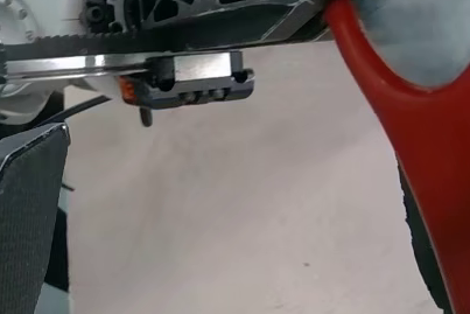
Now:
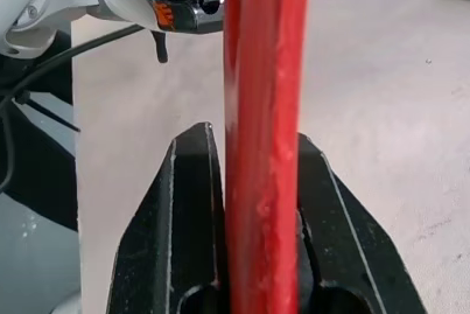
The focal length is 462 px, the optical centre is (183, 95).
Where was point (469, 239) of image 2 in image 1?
out of view
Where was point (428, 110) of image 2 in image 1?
hidden
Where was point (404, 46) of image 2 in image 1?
hidden
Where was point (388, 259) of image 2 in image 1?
on the gripper
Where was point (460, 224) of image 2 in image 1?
out of view
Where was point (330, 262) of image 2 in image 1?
on the gripper
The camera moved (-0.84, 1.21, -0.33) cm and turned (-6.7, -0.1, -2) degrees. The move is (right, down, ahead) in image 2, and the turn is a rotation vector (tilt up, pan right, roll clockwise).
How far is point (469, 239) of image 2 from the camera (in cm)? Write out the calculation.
Same point in image 1: out of view, so can't triangulate
Estimated depth ~ 15.5 cm
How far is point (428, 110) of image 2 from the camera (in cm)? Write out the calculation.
Same point in image 1: hidden, so can't triangulate
Estimated depth ~ 18.9 cm
